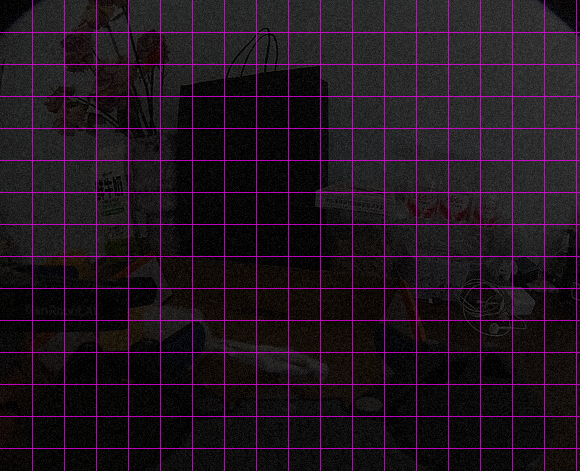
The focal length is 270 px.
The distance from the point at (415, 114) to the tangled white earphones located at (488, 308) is 13.6 in.
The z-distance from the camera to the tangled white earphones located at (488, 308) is 13.0 in.
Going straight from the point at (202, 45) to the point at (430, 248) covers 23.4 in.
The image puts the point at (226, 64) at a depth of 16.5 in.
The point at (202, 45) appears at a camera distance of 16.0 in.
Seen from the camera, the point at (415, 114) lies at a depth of 15.1 in.
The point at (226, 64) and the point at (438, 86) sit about 15.9 in from each other.
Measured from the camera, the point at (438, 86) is 13.7 in away.
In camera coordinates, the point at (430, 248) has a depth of 15.5 in.
